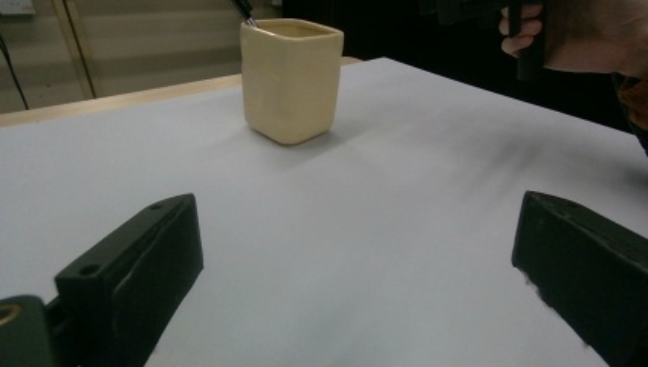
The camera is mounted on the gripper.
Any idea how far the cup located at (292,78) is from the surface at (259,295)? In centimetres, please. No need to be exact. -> 20 centimetres
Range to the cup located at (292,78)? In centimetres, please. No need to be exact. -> 31 centimetres
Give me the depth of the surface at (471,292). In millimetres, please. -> 219 millimetres
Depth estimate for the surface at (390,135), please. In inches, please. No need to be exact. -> 16 inches
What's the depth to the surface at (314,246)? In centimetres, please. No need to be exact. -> 24 centimetres
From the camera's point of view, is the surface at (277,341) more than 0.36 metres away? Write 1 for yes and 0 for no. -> 0
